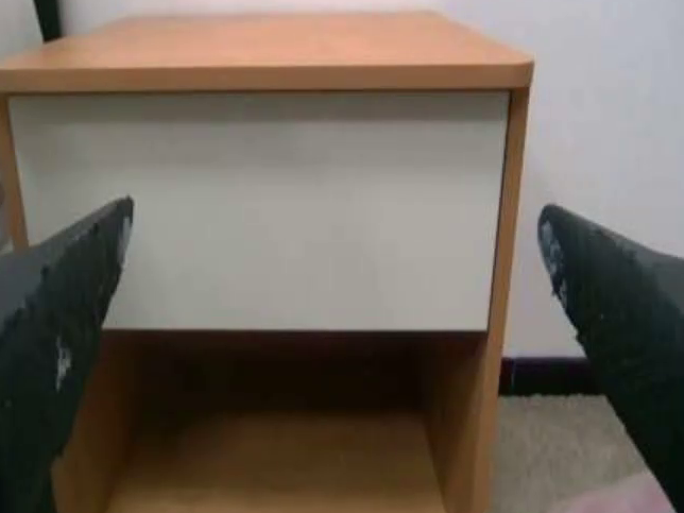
Q: Tell me how far it is between the spot at pixel (403, 414) and the spot at pixel (197, 106). In centimeters, please.
A: 43.2 centimetres
Q: Which is the more distant of the spot at pixel (587, 9) and the spot at pixel (448, 160)?
A: The spot at pixel (587, 9)
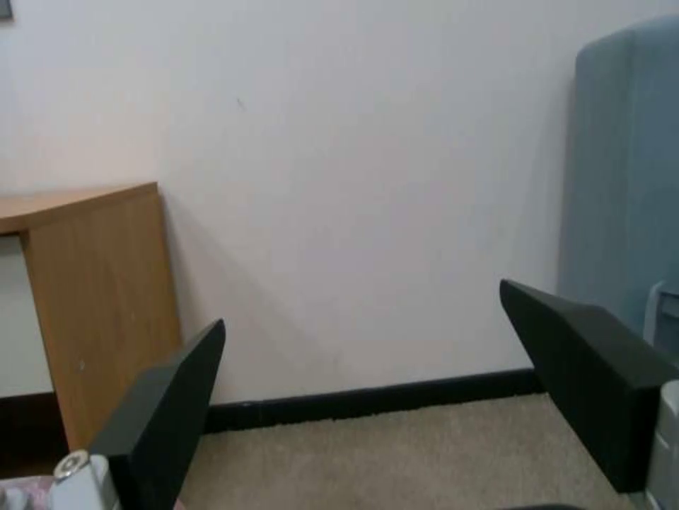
Q: Tell me how far it is between the spot at pixel (530, 406) and the spot at pixel (76, 108). In centimeters, please.
A: 105.3 centimetres
Q: Which is the more distant of the spot at pixel (488, 39) and the spot at pixel (649, 112)?
A: The spot at pixel (488, 39)
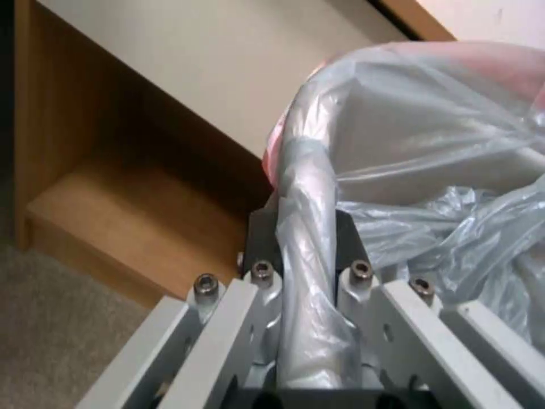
Q: Tell me how far it is between the spot at pixel (175, 322) and the spot at pixel (117, 155). In centimeters, please.
A: 48.5 centimetres
Q: Which is the more distant of the spot at pixel (117, 155) and the spot at pixel (314, 211)?
A: The spot at pixel (117, 155)
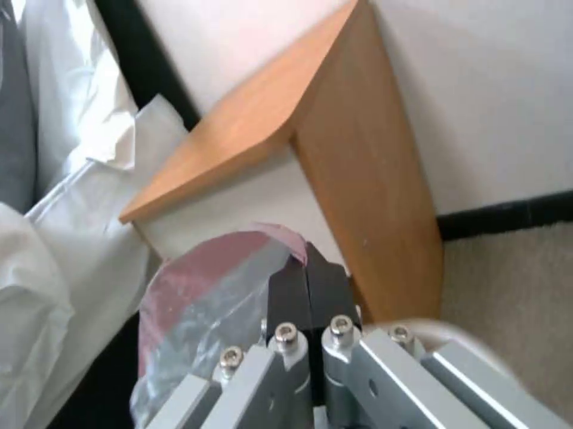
Q: Tell me how far it is between the spot at pixel (455, 145) and the spot at pixel (560, 115). In centimeters, please.
A: 14.3 centimetres
Q: Which is the more distant of the spot at pixel (560, 115) and the spot at pixel (102, 100)?
A: The spot at pixel (102, 100)
